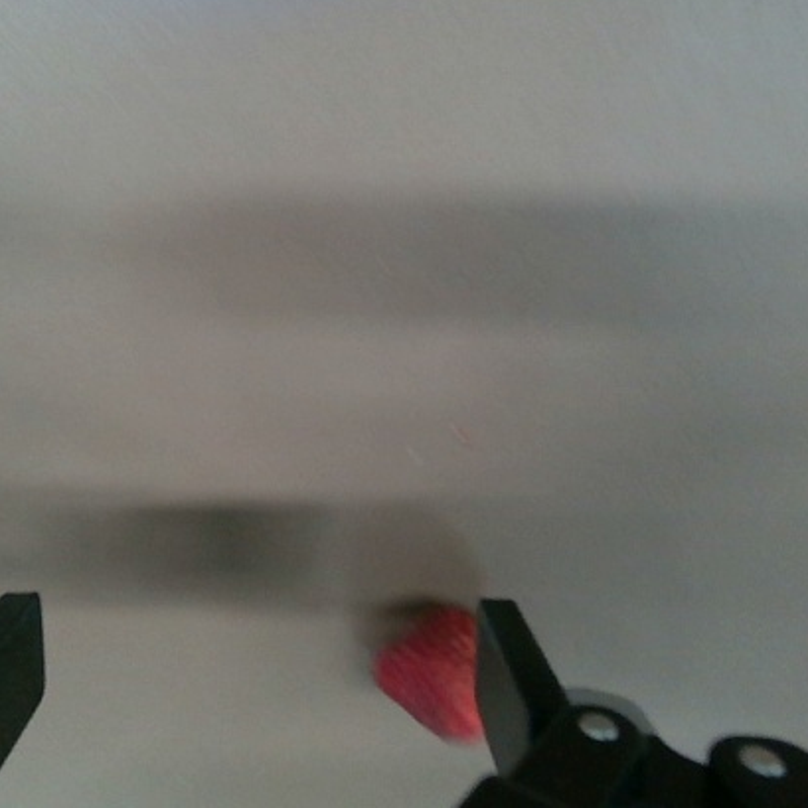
fingertip-to-strawberry lateral offset: Right 3.9 cm
Image vertical correction to aim the fingers at the strawberry: Down
